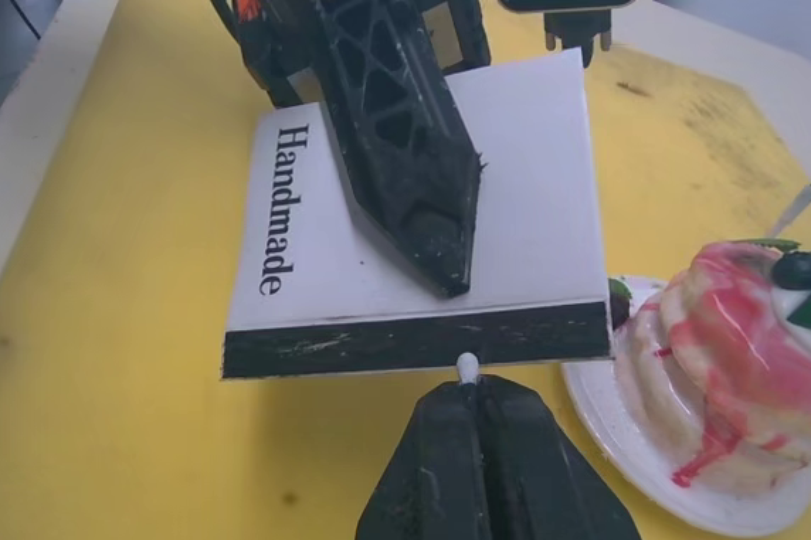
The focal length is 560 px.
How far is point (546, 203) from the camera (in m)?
0.116
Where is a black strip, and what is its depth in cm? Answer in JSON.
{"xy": [565, 332], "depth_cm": 10.6}
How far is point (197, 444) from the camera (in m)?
0.163
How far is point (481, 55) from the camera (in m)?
0.150
